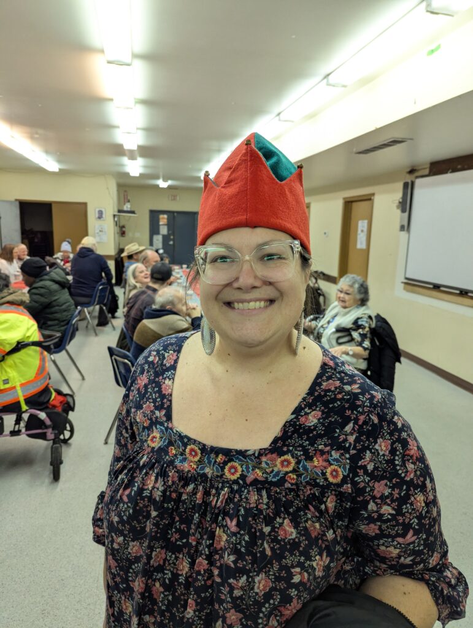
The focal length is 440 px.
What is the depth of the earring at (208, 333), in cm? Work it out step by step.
Edge pixels: (204, 316), (207, 355)
Real size ≈ 5.9 cm
Apparent size = √((207 - 204)² + (355 - 316)²) = 39 px
Depth = focal length × real size / apparent size = 440 × 5.9 / 39 = 66.6 cm
